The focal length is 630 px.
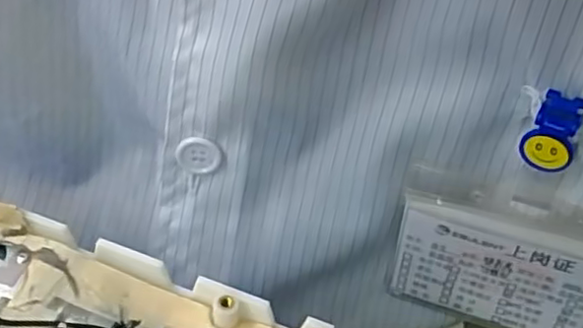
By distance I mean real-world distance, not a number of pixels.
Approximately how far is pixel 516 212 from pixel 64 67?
202mm

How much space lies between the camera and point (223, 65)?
0.834 ft

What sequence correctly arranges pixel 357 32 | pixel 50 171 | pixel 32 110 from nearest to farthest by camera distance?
pixel 357 32
pixel 32 110
pixel 50 171

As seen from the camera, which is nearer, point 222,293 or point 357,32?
point 222,293

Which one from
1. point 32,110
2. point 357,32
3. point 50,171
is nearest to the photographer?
point 357,32

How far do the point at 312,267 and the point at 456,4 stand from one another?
13.6 centimetres

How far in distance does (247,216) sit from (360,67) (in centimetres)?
8.8

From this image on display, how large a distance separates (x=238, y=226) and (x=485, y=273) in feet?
0.368

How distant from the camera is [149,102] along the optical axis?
10.83 inches

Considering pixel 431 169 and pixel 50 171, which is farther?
pixel 50 171

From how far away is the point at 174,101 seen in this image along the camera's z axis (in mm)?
267

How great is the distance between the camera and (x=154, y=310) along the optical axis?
0.759ft

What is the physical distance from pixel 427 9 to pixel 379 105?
0.151 ft

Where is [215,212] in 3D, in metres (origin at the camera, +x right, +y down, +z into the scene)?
(-0.036, 0.022, 0.296)

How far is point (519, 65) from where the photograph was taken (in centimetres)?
23.1

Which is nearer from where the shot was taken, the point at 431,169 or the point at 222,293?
the point at 222,293

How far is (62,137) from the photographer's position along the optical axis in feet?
0.953

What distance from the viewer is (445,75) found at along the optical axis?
0.247 metres

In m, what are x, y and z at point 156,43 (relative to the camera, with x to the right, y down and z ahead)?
(-0.056, -0.050, 0.261)

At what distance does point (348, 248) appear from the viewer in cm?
29.3

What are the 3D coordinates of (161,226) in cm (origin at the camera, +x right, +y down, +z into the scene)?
(-6.1, 2.9, 29.7)

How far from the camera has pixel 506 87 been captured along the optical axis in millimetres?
239

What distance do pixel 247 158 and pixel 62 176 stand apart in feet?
0.314
